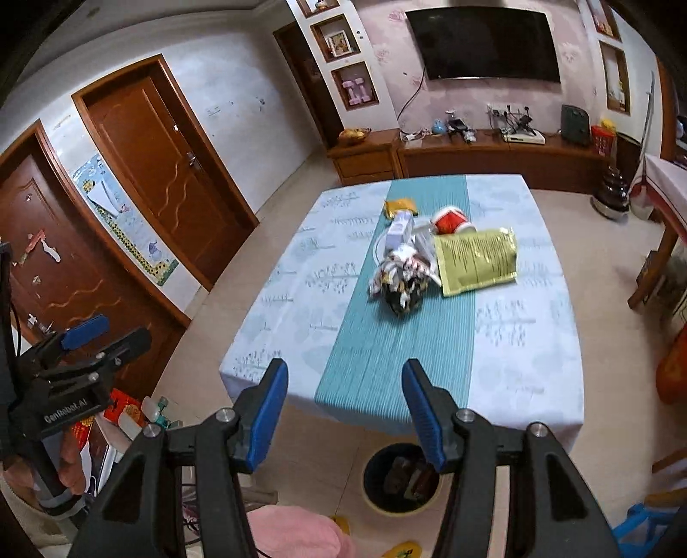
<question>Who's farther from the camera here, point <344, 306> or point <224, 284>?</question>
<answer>Point <224, 284></answer>
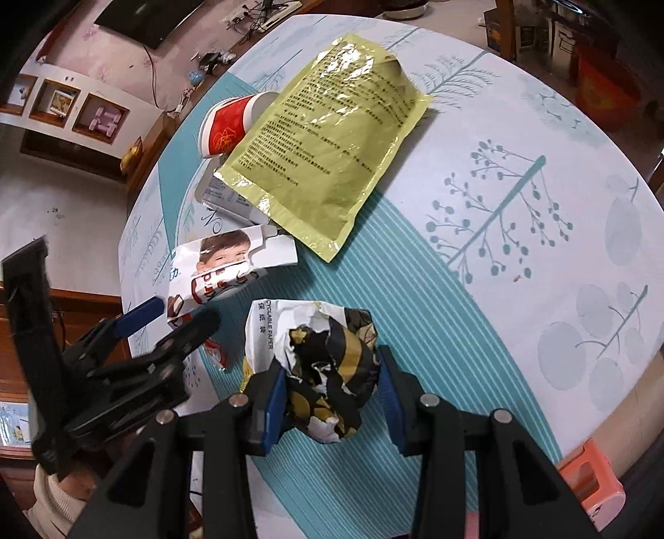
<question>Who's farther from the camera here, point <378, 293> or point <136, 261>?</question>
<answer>Point <136, 261></answer>
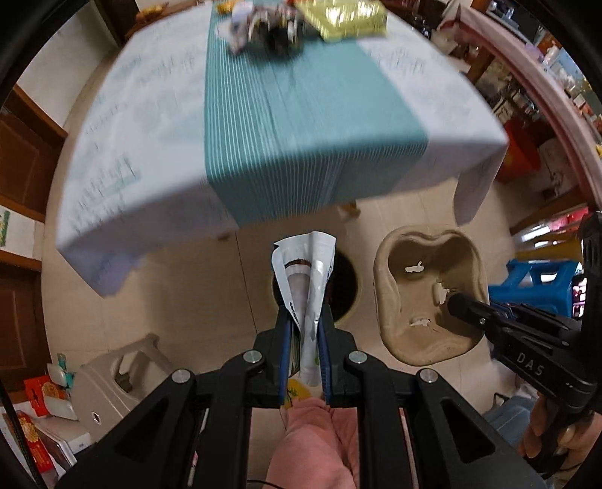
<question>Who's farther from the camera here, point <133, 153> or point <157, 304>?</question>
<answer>Point <157, 304></answer>
